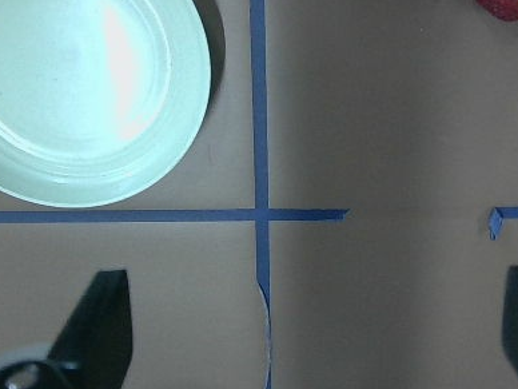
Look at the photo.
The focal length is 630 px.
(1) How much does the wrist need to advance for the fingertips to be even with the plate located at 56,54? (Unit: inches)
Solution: The fingertips would come level with the plate located at 56,54 after a forward move of 10 in.
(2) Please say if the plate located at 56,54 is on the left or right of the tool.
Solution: The plate located at 56,54 is positioned to the gripper's left.
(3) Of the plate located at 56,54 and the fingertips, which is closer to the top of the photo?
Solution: The plate located at 56,54 is nearer the top of the photo than the fingertips.
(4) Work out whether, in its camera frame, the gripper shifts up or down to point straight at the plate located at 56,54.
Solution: To face the plate located at 56,54 head-on, the arm should shift in its camera frame up.
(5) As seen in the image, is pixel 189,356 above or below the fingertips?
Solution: In the image, pixel 189,356 is below the fingertips.
